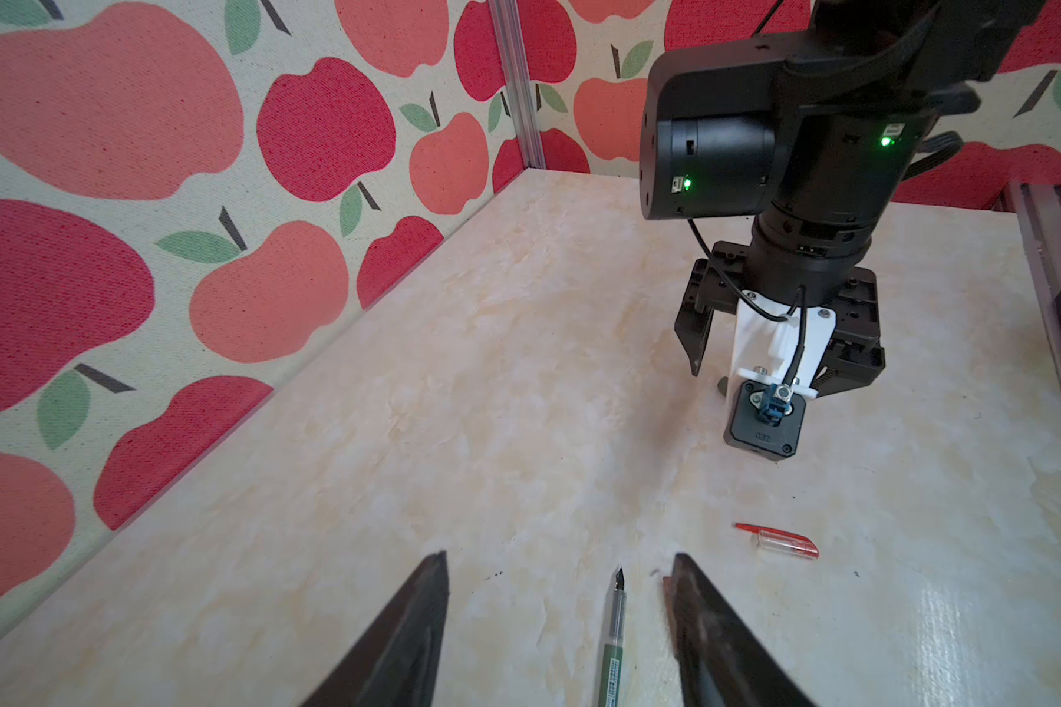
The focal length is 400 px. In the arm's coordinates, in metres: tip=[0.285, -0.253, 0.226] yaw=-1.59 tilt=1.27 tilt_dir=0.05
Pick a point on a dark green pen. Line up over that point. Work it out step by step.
Dark green pen: at (614, 637)
Going straight down, the gripper lands at: (627, 699)
Error right in the picture ≈ -0.005 m
Error up in the picture ≈ 0.029 m
Picture right, in the arm's axes = (cos(yaw), sin(yaw)) = (cos(-1.59), sin(-1.59)) = (-0.019, -1.000)
Picture up, in the arm's axes = (-sin(yaw), cos(yaw)) = (1.000, -0.019)
Move = error right × picture right + error up × picture up = -0.005 × (-0.019, -1.000) + 0.029 × (1.000, -0.019) = (0.029, 0.004) m
Target = tip + move = (0.285, -0.253) + (0.029, 0.004) = (0.314, -0.249) m
Length of the move = √(0.029² + 0.004²) = 0.029 m
Lined up before the move (within 0.02 m)? 0.029 ≥ 0.02, so no
